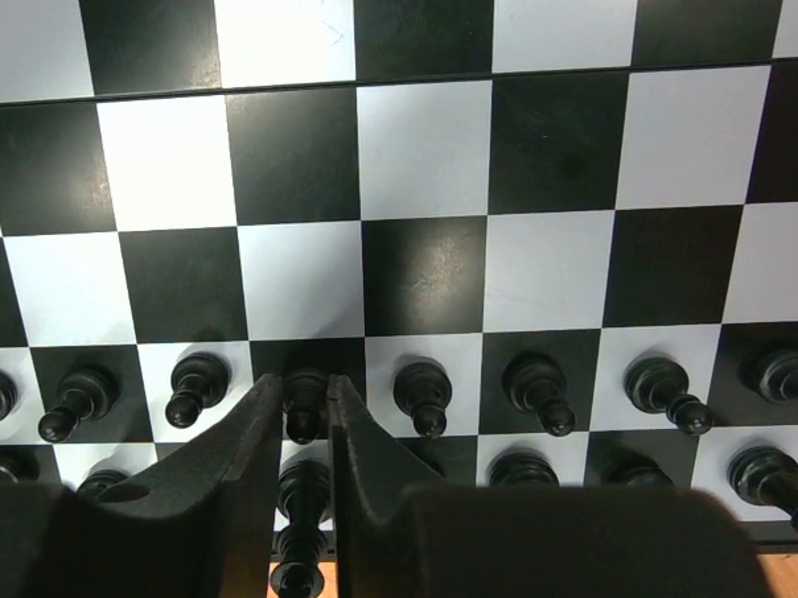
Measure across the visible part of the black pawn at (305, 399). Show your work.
Actual size ≈ 2.0 cm
Edge pixels: (305, 368), (305, 444)
Size in pixels = 444 - 368 = 76 px
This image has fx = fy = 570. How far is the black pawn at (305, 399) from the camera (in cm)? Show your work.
Distance from the camera = focal length * actual size / size in pixels = 570 * 2.0 / 76 = 15.0 cm
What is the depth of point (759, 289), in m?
0.145
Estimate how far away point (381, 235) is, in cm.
14.4
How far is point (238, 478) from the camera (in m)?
0.079
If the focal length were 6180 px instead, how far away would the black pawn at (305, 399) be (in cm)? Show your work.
Distance from the camera = focal length * actual size / size in pixels = 6180 * 2.0 / 76 = 162.6 cm
